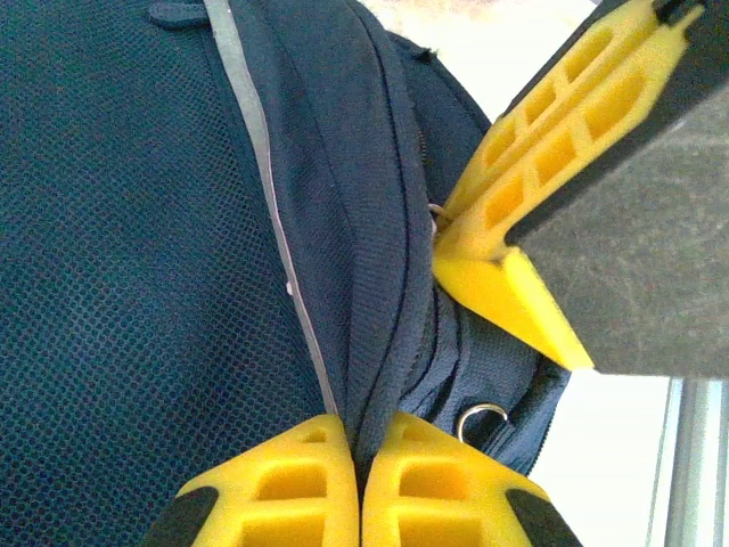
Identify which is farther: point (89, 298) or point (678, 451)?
point (678, 451)

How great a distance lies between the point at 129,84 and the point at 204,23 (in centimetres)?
4.1

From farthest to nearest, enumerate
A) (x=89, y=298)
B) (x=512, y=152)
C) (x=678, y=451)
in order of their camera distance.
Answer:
(x=678, y=451)
(x=89, y=298)
(x=512, y=152)

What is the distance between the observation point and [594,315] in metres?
0.078

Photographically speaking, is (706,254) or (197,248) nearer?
(706,254)

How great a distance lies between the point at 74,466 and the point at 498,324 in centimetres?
11.1

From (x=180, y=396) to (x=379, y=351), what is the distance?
7.0cm

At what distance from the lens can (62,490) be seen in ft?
0.364

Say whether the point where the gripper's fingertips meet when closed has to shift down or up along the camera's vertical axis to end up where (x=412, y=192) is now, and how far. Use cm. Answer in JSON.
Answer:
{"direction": "up", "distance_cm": 5.1}

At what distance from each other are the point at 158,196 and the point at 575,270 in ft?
0.419

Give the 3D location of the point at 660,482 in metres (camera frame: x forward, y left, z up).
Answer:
(0.258, -0.177, -0.120)

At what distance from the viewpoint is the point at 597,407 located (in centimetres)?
26.8

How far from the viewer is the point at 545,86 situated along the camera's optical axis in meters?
0.094

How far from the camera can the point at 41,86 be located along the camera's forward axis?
0.505 ft

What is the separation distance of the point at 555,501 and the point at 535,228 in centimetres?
22.2

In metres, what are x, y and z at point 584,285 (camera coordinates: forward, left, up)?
(0.074, -0.038, -0.001)

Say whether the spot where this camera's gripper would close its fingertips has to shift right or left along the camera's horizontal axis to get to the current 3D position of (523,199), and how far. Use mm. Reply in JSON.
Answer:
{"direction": "right", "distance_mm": 28}

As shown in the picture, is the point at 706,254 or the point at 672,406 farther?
the point at 672,406

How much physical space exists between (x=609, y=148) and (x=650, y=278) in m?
0.023

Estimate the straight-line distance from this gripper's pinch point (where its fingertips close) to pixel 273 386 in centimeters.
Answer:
4.0

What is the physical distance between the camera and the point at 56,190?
0.140 metres

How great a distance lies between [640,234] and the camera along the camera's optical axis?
0.065 metres

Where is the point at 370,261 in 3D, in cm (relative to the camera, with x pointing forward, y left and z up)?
(9.1, -0.3, 0.3)

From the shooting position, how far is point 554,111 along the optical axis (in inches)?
3.33

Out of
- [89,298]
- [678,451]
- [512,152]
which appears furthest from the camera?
[678,451]

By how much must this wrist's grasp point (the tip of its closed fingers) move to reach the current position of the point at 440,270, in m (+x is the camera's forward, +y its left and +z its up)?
(0.010, -0.018, 0.036)

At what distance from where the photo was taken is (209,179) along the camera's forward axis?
15.2 cm
